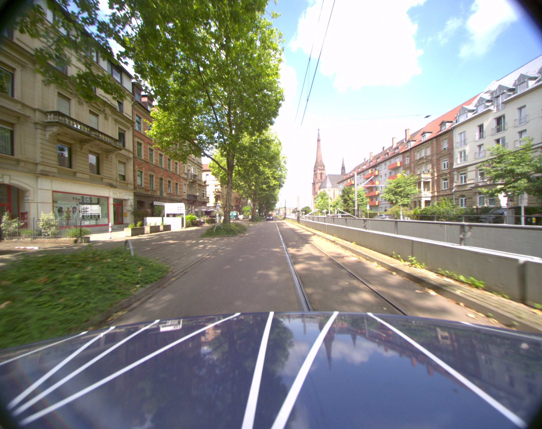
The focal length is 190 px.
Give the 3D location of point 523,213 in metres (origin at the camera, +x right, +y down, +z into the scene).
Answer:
(25.70, -0.33, 19.47)

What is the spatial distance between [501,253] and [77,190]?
28288 millimetres

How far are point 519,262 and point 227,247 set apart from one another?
14.0 meters

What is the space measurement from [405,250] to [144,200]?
81.8ft

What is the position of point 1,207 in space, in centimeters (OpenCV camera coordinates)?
(-1676, -59, 1178)

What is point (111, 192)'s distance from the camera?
18.8m

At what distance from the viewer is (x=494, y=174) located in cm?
1628

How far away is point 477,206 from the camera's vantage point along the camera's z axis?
87.7 ft

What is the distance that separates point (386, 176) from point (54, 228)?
2370 inches

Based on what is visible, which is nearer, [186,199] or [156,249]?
[156,249]

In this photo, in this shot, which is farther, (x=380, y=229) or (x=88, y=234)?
(x=380, y=229)

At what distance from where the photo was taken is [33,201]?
505 inches

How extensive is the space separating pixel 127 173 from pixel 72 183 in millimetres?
6403

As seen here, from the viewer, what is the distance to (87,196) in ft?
53.8

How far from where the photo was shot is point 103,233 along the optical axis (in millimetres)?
16854

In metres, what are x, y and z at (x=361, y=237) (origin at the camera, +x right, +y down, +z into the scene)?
(3.59, 0.83, 7.60)

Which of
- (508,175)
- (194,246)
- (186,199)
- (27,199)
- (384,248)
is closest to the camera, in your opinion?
(384,248)

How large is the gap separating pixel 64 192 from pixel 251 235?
47.7 ft

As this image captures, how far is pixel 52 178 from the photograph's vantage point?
13647 mm

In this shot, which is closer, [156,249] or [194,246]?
[156,249]

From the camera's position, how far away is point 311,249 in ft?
28.5

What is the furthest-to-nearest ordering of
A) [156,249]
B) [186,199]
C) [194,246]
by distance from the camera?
1. [186,199]
2. [194,246]
3. [156,249]

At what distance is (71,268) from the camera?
11.9 ft
